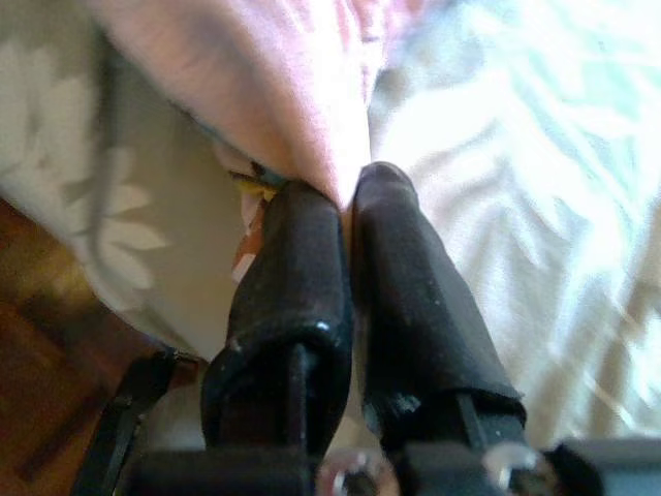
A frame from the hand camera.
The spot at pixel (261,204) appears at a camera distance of nine centimetres.
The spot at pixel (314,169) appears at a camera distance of seven centimetres.
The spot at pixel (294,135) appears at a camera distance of seven centimetres.
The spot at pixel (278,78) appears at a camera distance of seven centimetres.
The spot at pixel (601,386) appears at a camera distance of fourteen centimetres.
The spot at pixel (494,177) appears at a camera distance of thirteen centimetres.
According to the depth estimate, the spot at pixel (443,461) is six centimetres from the camera.
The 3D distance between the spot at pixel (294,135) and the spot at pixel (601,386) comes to fourteen centimetres.
